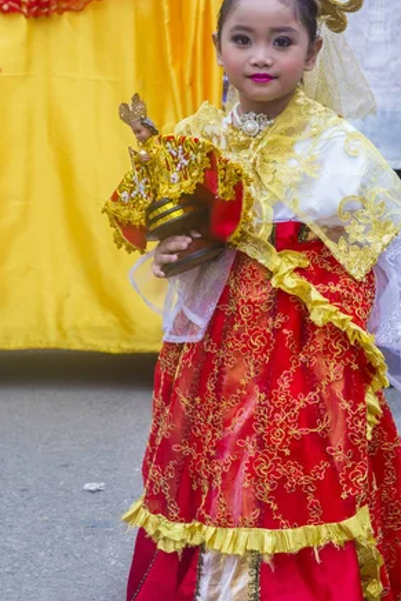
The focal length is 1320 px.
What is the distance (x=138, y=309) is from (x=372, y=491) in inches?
93.9

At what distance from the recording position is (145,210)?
2579 millimetres

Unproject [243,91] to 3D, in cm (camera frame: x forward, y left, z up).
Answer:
(271, -9, 43)

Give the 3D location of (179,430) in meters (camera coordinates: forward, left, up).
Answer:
(2.77, 0.04, -0.27)

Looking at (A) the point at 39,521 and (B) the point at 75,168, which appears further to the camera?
(B) the point at 75,168

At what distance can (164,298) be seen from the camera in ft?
9.81

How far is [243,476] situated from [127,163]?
2.52 m

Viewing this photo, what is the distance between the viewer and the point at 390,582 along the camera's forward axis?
113 inches

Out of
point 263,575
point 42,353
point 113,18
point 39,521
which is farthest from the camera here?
point 42,353

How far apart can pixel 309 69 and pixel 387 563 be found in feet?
3.53

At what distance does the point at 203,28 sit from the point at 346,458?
2540 mm

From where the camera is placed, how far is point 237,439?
2636 millimetres

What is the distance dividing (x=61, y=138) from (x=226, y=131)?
2311 mm

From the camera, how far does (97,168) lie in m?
4.98

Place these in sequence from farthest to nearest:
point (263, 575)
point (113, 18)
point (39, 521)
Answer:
point (113, 18), point (39, 521), point (263, 575)

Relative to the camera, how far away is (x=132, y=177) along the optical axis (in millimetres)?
2600

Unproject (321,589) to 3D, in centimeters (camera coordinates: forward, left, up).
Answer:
(262, -24, -57)

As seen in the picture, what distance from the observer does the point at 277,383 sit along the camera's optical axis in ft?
8.69

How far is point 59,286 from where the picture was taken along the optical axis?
16.7 ft

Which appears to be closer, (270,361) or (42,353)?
(270,361)

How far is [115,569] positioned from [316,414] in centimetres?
99

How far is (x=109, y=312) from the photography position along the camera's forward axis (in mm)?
5089
